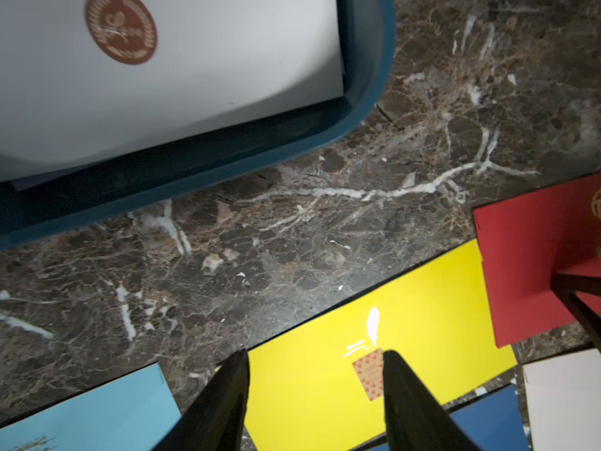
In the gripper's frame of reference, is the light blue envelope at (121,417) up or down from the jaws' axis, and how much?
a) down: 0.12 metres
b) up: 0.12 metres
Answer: a
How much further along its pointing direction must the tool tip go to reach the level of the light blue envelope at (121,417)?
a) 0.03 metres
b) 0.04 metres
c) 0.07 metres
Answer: b
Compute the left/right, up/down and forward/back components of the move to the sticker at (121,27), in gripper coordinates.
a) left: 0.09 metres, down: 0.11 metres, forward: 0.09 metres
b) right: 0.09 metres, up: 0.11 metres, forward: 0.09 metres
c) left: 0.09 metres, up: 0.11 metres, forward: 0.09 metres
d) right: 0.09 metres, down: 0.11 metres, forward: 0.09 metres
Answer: c
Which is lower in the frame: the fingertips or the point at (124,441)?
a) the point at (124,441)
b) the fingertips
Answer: a
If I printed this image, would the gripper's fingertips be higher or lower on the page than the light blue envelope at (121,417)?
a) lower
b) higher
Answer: b
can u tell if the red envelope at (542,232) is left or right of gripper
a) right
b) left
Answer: a
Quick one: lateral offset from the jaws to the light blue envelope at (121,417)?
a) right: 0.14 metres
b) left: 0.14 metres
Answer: b
